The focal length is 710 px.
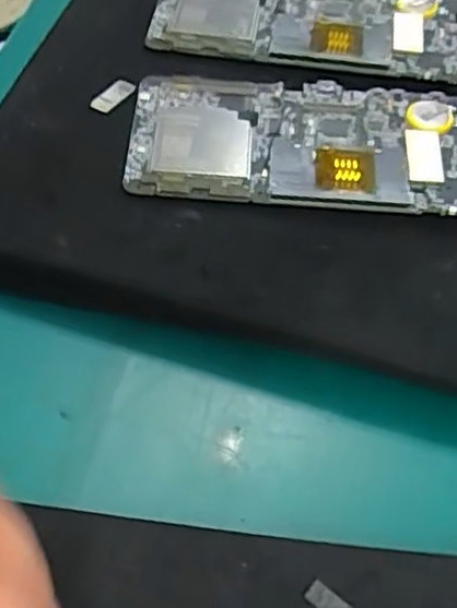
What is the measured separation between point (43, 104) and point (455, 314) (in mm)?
205

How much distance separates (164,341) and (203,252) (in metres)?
0.039

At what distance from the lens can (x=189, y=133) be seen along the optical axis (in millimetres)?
314

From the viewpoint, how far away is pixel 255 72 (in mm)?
342

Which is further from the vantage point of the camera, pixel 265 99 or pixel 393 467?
pixel 265 99

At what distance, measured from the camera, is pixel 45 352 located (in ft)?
0.951

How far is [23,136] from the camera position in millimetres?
317

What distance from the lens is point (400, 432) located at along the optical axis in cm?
27.8

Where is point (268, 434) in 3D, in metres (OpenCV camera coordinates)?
(0.016, 0.054, 0.287)

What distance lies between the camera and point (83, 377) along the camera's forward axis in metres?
0.291

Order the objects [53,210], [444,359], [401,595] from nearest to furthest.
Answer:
[401,595]
[444,359]
[53,210]

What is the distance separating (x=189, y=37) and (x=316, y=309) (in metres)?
0.162

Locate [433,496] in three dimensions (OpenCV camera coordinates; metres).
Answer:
(0.081, 0.077, 0.284)

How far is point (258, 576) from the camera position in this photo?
224 millimetres

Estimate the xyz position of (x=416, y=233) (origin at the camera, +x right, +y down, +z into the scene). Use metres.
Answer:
(0.076, -0.029, 0.298)

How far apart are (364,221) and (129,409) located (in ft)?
0.412

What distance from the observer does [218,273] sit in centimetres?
27.9

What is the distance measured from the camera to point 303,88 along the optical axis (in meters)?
0.335

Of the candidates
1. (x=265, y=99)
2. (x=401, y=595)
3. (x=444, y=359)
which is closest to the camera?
(x=401, y=595)

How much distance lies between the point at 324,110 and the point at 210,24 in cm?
7.9

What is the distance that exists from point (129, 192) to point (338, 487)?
15.1cm

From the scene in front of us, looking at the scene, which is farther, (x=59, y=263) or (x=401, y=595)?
(x=59, y=263)

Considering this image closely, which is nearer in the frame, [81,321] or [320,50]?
[81,321]
